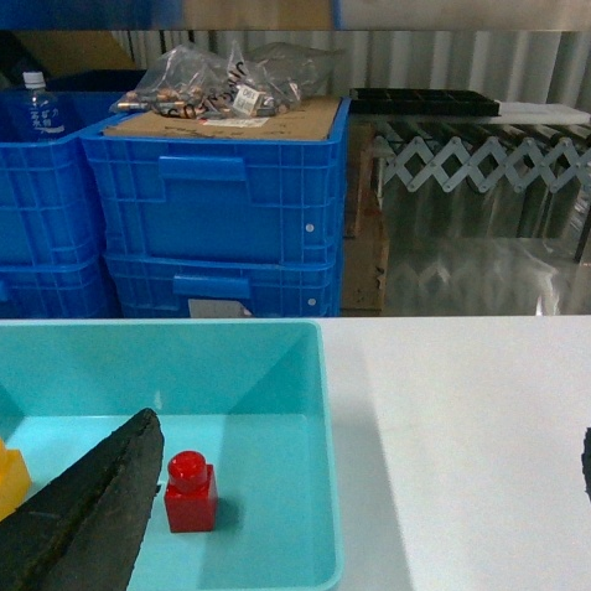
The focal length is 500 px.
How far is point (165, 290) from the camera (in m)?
0.694
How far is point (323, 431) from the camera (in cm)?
31.7
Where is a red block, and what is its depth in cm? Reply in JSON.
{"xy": [191, 490], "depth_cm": 34.1}
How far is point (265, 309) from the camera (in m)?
0.686
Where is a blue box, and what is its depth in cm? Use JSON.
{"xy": [236, 390], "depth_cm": 45.3}
